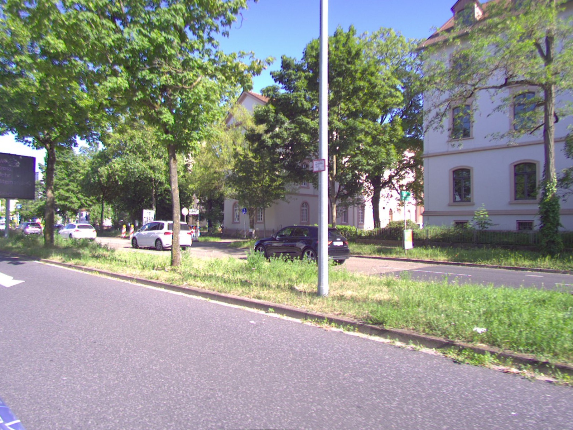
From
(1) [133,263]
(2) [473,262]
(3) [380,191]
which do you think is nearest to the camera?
(1) [133,263]

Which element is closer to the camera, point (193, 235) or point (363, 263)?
point (363, 263)

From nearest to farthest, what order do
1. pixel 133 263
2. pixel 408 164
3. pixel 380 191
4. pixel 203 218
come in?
pixel 133 263, pixel 380 191, pixel 408 164, pixel 203 218

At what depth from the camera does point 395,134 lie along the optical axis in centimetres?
2050

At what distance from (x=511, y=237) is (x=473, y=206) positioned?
514cm

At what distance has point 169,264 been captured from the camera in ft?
30.2

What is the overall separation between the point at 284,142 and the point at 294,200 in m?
17.9

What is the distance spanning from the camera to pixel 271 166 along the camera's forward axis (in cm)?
2318

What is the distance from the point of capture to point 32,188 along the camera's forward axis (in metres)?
22.0

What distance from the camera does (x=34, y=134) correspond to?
1454cm

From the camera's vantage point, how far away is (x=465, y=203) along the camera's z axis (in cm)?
2405

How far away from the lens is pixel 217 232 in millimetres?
39352

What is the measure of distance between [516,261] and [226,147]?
25651mm

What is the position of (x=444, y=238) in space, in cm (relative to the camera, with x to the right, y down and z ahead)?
(897, 127, 2089)

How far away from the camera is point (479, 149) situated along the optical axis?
23.6m

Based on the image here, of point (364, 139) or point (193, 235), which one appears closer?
point (193, 235)

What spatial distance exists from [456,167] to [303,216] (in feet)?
57.0

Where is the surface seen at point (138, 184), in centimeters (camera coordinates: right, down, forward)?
(-1792, -358, 4218)

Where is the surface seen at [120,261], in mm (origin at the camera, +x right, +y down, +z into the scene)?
(-5199, 1414, 10922)

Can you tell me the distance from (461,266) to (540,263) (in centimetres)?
252

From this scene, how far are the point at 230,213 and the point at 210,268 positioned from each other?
3170 cm

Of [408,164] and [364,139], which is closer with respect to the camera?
[364,139]

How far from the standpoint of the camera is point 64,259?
11394mm
